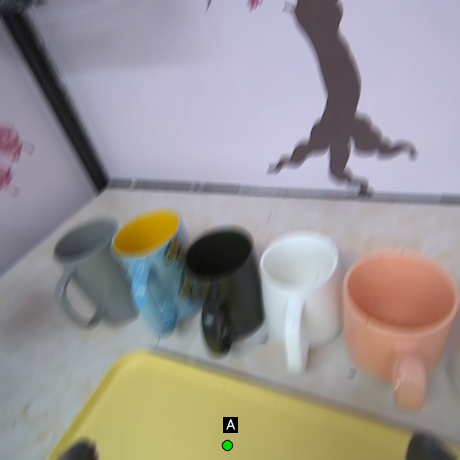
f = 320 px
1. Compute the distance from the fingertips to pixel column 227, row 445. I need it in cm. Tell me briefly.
Around 23.0 cm to pixel column 227, row 445.
